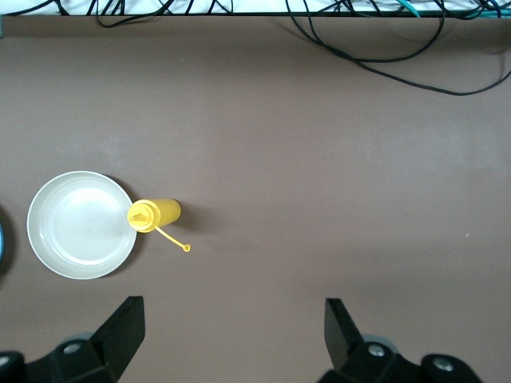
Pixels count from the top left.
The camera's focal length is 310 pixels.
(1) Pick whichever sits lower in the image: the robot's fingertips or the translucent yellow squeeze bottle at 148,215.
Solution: the robot's fingertips
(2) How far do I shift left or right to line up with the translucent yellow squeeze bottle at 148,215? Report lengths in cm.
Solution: left by 14.1 centimetres
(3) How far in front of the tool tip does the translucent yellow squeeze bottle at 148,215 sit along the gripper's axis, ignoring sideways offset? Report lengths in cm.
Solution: 27.5 centimetres
